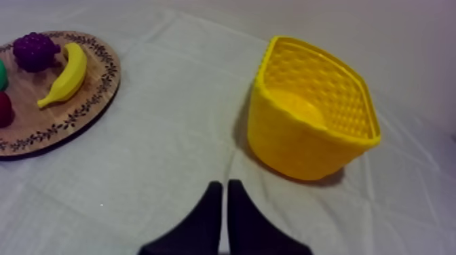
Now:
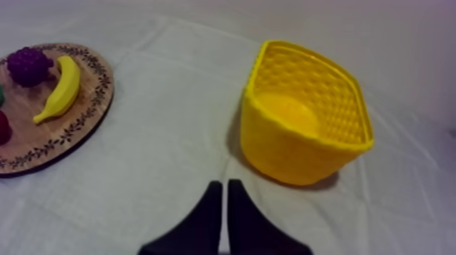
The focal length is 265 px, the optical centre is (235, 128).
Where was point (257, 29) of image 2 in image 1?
[264, 27]
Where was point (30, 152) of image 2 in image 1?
[32, 135]
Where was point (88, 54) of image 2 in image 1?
[95, 43]
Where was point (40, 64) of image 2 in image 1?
[47, 49]
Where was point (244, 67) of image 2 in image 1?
[251, 63]
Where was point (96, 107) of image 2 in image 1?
[101, 94]
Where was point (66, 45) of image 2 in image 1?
[73, 33]
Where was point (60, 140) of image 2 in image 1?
[63, 124]
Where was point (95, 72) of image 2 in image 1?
[102, 60]
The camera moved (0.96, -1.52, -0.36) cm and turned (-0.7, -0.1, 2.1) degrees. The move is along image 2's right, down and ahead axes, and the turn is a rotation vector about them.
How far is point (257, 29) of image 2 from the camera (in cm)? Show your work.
Match in image 1: (264, 27)
Lens distortion: too large to triangulate
Estimated depth ~ 60.8 cm
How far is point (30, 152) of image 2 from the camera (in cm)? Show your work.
Match in image 1: (32, 135)
Lens distortion: too large to triangulate
Estimated depth ~ 26.1 cm
